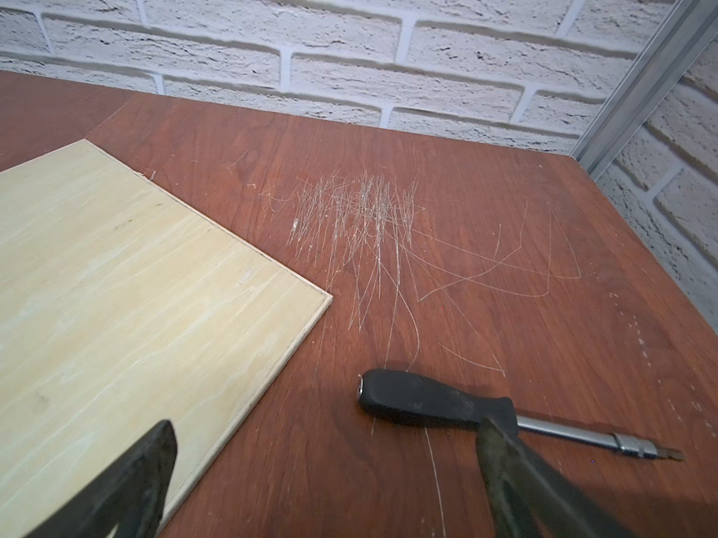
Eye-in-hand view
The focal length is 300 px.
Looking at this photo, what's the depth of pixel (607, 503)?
Close to 175 mm.
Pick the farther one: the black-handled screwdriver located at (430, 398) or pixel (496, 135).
Looks like pixel (496, 135).
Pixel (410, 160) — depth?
I'd estimate 354 mm.
